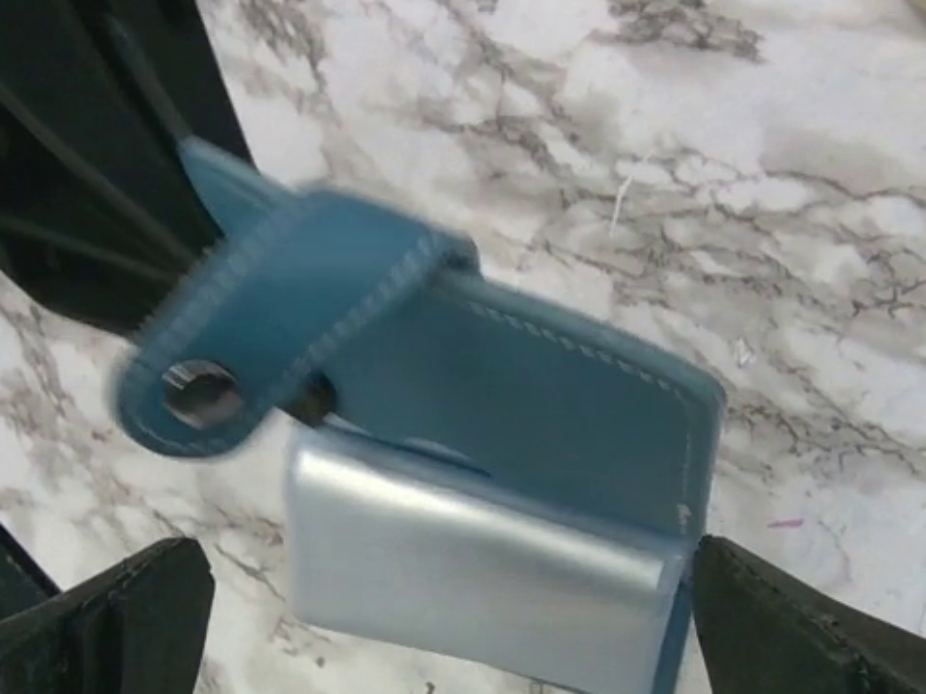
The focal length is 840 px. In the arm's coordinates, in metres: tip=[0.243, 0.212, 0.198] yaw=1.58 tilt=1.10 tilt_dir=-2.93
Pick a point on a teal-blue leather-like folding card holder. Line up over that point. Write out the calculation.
Teal-blue leather-like folding card holder: at (502, 473)
Going straight down, the gripper lands at: (511, 565)
Error right in the image ≈ 0.003 m
Error up in the image ≈ 0.018 m
Image right, in the arm's axes = (cos(yaw), sin(yaw)) = (cos(1.58), sin(1.58)) = (-0.009, 1.000)
Image up, in the arm's axes = (-sin(yaw), cos(yaw)) = (-1.000, -0.009)
Move = error right × image right + error up × image up = 0.003 × (-0.009, 1.000) + 0.018 × (-1.000, -0.009) = (-0.018, 0.003) m
New position = tip + move = (0.243, 0.212) + (-0.018, 0.003) = (0.225, 0.215) m
Length of the move = √((-0.018)² + 0.003²) = 0.018 m
Lined up to begin with (within 0.02 m)? 0.018 < 0.02, so yes
